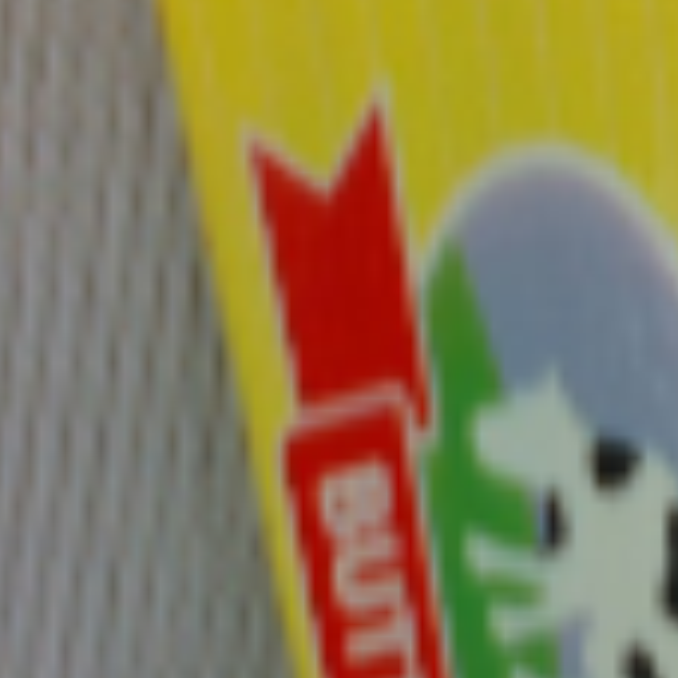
Along the viewing direction, how far away is the spot at (5,446) (millimeters)? -> 136 millimetres.
What depth would a depth sensor at the camera report for the spot at (89,362) (millimeters)? -> 134 millimetres.
please estimate depth for the spot at (89,457)
Answer in millimeters. -> 135 millimetres.
What's the z-distance of the spot at (29,315) from the camera (millimeters)? -> 133 millimetres.
